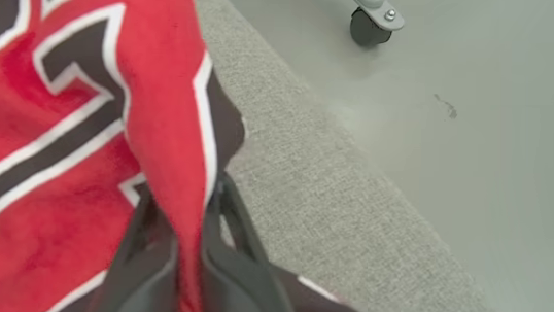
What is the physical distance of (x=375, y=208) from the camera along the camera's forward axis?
22.2 cm

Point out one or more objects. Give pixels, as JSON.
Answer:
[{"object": "caster", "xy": [370, 31]}]

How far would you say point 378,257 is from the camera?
0.684 ft

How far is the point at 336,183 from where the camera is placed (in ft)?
0.73

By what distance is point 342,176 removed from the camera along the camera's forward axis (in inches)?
8.84

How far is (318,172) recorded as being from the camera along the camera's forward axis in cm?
22.2
